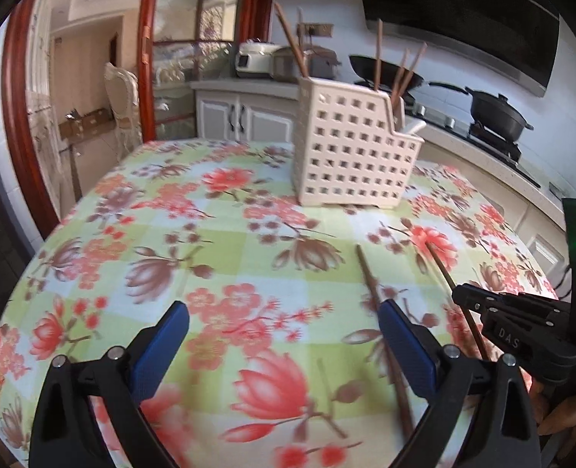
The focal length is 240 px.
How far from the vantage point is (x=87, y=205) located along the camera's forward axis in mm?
256

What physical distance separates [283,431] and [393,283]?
6.35 inches

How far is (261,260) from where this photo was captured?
0.216 metres

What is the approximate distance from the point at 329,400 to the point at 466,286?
0.524 feet

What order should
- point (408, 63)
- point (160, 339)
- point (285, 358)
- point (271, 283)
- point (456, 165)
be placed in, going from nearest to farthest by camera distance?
point (160, 339) < point (285, 358) < point (271, 283) < point (456, 165) < point (408, 63)

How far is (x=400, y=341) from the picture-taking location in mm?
87

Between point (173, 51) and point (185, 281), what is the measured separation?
1.444 m

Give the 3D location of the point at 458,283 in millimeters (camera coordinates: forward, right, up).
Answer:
(212, 193, -54)

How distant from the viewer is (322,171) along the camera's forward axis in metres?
0.259

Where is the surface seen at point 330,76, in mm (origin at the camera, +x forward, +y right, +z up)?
(973, 212, 784)

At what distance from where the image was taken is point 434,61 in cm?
73.4

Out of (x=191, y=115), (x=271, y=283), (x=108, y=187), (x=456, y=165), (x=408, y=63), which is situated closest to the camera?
(x=271, y=283)

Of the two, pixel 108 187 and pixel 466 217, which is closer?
pixel 108 187

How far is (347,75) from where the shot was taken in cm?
106.7

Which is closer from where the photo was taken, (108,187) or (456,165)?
(108,187)

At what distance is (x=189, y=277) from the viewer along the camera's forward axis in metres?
0.190

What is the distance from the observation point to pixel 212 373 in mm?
131

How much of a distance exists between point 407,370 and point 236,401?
0.105 meters

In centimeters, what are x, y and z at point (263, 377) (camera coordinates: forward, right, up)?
(13.4, -1.6, -9.4)

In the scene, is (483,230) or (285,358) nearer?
(285,358)

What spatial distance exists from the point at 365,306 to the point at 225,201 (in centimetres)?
20.0

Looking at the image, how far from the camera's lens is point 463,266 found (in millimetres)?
234

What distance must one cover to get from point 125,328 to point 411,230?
12.87 inches
